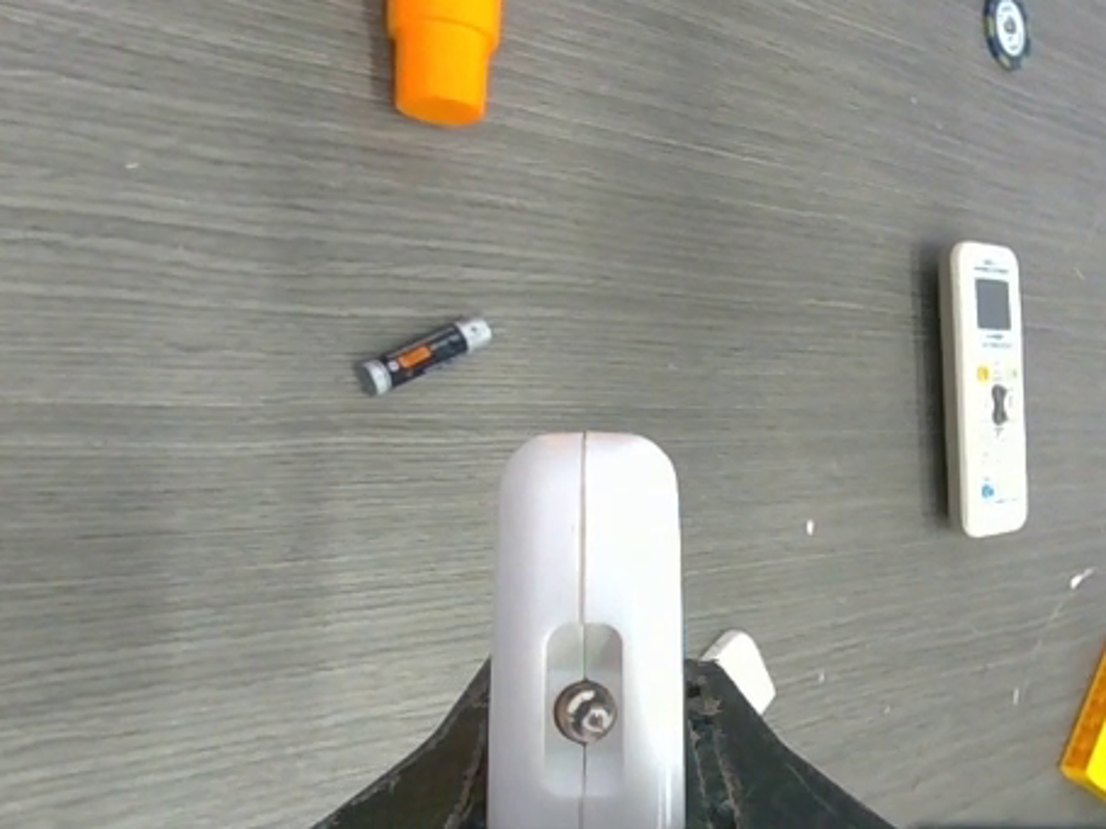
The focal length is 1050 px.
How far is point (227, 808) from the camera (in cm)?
27.5
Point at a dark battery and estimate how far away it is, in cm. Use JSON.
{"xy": [453, 339], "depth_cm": 30.7}
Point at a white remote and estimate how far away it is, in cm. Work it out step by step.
Position in the image: (983, 295)
Edges: (979, 243), (990, 534)
Size in the image = √((990 - 979)² + (534 - 243)²) = 291 px
Physical size ≈ 13.1 cm
Distance from the camera = focal length · physical size / size in the image = 1050 · 13.1 / 291 = 47.3 cm
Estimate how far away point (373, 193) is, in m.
0.299
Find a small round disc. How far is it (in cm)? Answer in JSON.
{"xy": [1005, 10], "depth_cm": 51.6}
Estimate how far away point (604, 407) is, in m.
0.357
